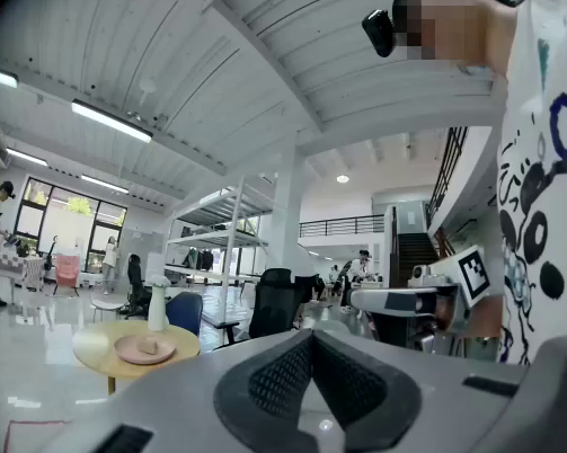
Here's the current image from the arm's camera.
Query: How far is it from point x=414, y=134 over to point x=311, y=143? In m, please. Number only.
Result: 5.74
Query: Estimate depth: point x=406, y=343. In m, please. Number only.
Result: 0.16
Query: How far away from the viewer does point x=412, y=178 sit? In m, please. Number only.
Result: 6.35
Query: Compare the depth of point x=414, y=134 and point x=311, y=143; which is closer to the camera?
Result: point x=311, y=143
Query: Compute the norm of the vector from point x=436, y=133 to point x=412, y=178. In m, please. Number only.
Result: 2.38
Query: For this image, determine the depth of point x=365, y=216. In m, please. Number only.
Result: 7.14
